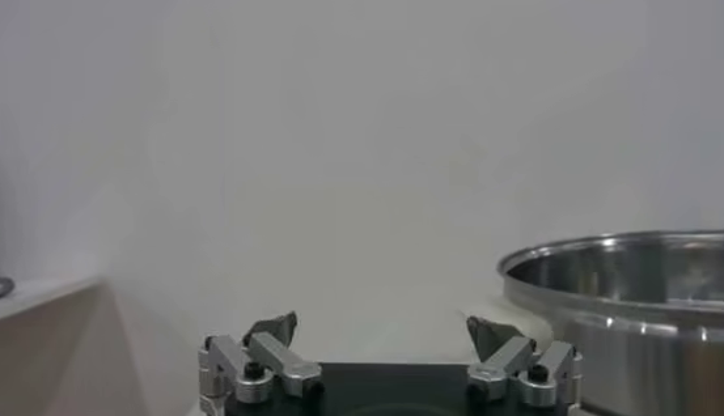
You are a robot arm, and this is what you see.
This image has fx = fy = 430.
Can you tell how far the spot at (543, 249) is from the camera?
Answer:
449 mm
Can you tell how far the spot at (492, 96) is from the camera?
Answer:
672 mm
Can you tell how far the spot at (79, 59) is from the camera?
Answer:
680 mm
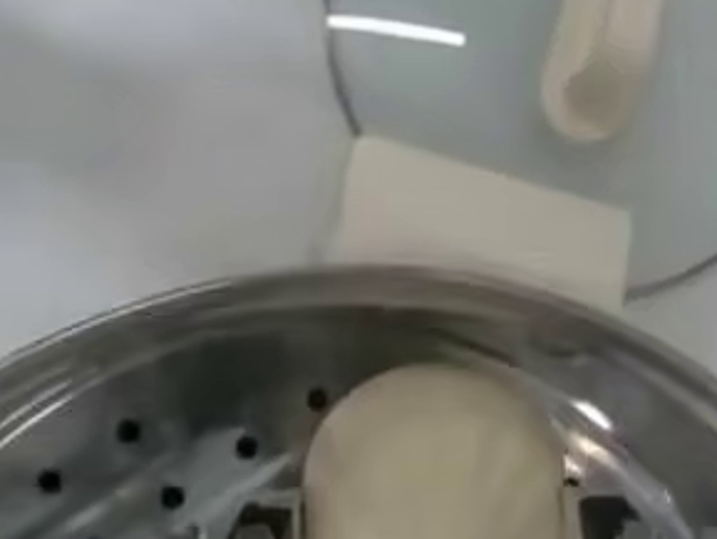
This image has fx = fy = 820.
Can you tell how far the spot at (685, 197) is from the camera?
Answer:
437 mm
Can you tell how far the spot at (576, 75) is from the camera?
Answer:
383 mm
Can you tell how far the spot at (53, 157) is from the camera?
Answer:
391 mm
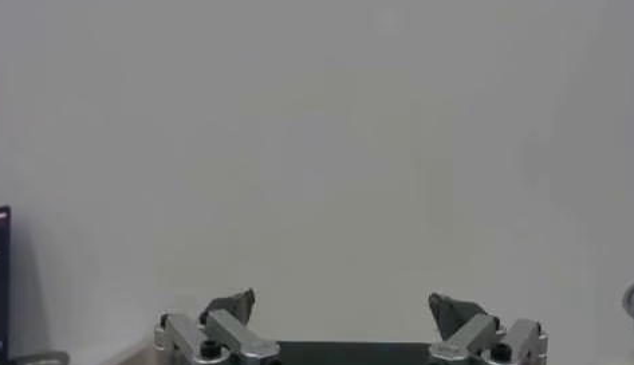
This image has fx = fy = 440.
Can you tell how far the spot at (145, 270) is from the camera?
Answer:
694 mm
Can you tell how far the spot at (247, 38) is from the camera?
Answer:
679 mm
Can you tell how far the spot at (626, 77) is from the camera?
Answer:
597 mm
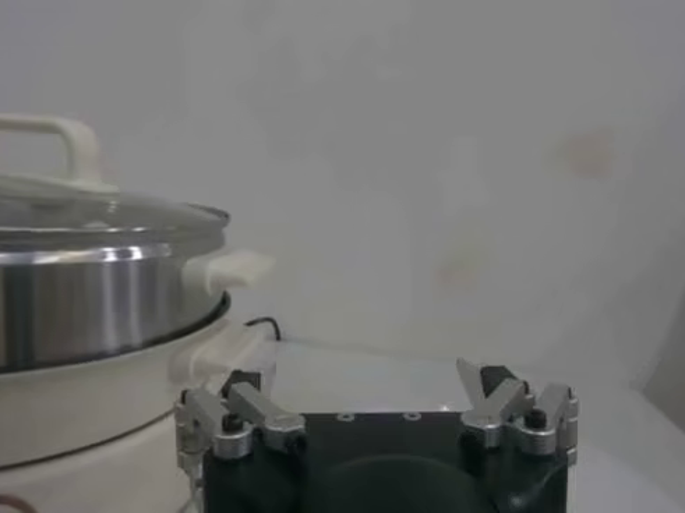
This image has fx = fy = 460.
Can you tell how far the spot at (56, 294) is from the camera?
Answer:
243 mm
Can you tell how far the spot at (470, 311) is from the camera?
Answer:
682 mm
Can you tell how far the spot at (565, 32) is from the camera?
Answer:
606 mm
